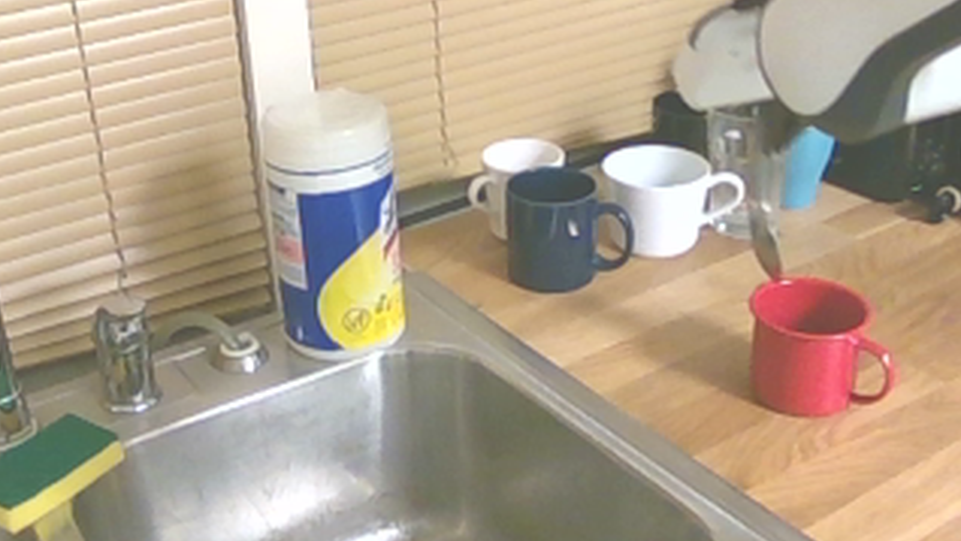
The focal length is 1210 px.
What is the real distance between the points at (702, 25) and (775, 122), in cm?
15.2
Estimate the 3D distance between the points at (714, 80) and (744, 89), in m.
0.03
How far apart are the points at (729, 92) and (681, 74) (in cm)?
3.3
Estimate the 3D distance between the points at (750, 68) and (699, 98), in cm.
3.7
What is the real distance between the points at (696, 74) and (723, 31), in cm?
3.6
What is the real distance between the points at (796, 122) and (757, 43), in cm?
13.4
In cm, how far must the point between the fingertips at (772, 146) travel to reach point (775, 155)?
1.4
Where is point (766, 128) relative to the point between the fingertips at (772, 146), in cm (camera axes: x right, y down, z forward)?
-1.2, -1.3, -2.1
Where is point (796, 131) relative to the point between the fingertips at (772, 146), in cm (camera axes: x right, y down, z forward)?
0.5, -1.0, -3.7
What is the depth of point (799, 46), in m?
0.60
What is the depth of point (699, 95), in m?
0.79
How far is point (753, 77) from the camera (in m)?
0.78
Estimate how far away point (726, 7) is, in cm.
73.7
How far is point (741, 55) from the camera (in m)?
0.76
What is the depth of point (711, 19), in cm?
74.3
